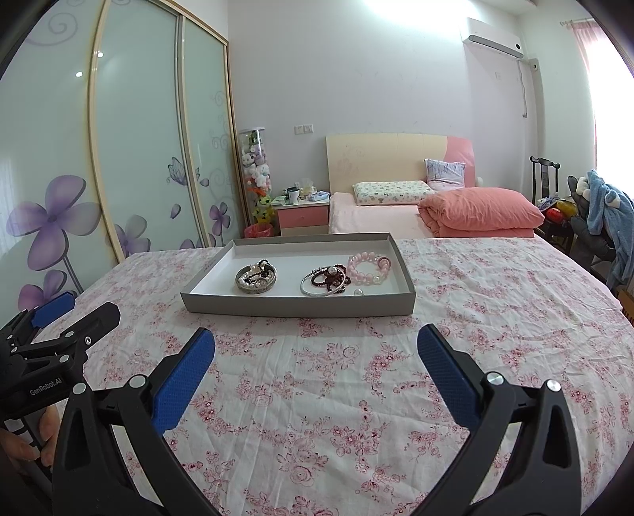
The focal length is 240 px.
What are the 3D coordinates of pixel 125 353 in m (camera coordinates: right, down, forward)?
(-0.270, 0.135, 0.246)

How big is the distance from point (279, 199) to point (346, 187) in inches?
24.70

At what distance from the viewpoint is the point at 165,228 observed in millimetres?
1250

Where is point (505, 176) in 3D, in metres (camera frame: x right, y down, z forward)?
(2.144, -0.919, 2.041)

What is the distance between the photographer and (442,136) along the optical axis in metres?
1.93

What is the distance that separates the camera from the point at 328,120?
2031 millimetres

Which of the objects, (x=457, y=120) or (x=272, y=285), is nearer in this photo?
(x=272, y=285)

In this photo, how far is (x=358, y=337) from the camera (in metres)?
0.27

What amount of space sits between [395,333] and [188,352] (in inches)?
9.33

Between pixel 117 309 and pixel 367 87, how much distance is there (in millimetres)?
2450

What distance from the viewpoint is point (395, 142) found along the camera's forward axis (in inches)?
78.86

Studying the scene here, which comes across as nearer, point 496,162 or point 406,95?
point 406,95

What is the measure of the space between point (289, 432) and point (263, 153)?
221.8 centimetres

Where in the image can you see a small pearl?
(359,293)

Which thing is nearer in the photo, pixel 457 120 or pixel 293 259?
pixel 293 259

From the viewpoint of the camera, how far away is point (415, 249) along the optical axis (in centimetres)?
46.1

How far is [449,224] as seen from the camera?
1093mm

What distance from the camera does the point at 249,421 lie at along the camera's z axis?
0.18 meters
